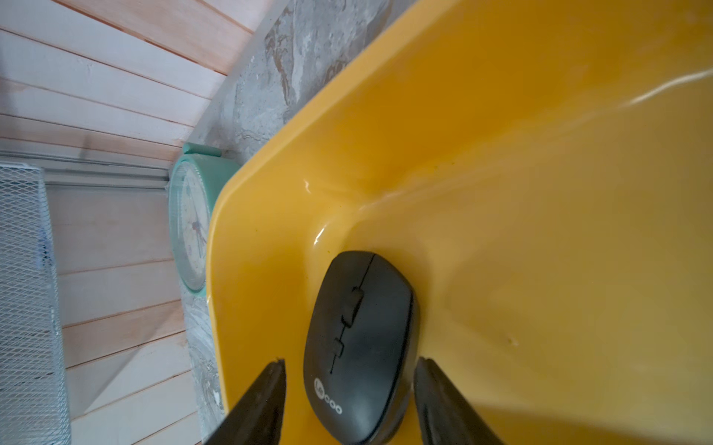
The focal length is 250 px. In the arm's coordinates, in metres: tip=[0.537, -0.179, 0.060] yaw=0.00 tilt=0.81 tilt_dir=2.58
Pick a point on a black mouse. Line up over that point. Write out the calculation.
Black mouse: at (358, 346)
Spot straight below the gripper: (371, 353)
Gap right in the picture ≈ -0.007 m
Gap up in the picture ≈ 0.001 m
Picture right, in the arm's axes = (cos(yaw), sin(yaw)) = (cos(0.00), sin(0.00)) = (1.000, 0.000)
Picture up, in the arm's axes = (-sin(yaw), cos(yaw)) = (0.000, 1.000)
Move = gap right × picture right + gap up × picture up = -0.007 × (1.000, 0.000) + 0.001 × (0.000, 1.000) = (-0.007, 0.001) m
Target = tip + move = (0.537, -0.179) + (-0.007, 0.001) = (0.530, -0.178) m
Distance to move = √((-0.007)² + 0.001²) = 0.007 m
Lined up already (within 0.02 m)? 0.007 < 0.02, so yes
